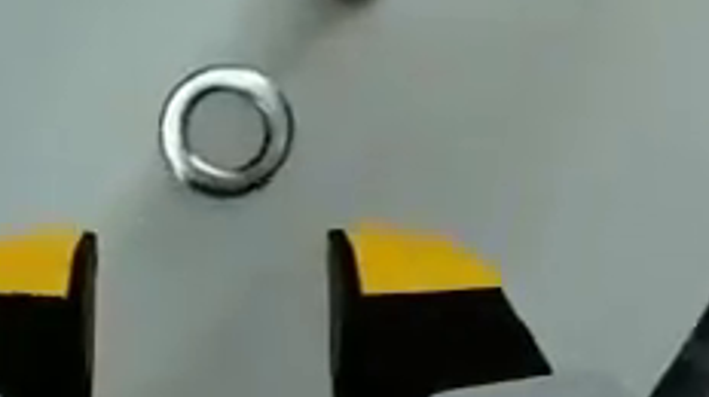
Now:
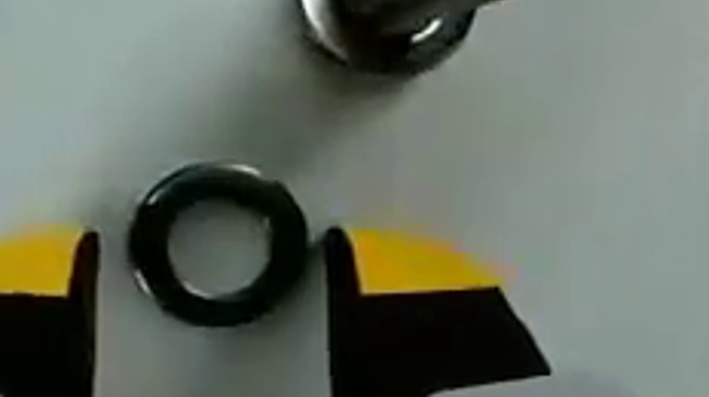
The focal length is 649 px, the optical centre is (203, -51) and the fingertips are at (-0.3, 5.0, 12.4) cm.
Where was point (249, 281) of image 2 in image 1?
[253, 161]
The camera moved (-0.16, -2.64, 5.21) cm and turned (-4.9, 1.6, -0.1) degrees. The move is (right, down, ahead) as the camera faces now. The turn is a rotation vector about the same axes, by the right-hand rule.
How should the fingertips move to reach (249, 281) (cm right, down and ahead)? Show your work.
Same point in image 1: (253, 161)
Lens distortion: too large to triangulate
Estimated depth ≈ 12.4 cm
Right of the camera ≈ 1.0 cm
Down from the camera ≈ 7.0 cm
From the fingertips = (right, down, depth) − fingertips = (1.0, 7.0, 12.4) − (-0.3, 5.0, 12.4) = (1.3, 2.0, 0.0) cm
Between the fingers? no
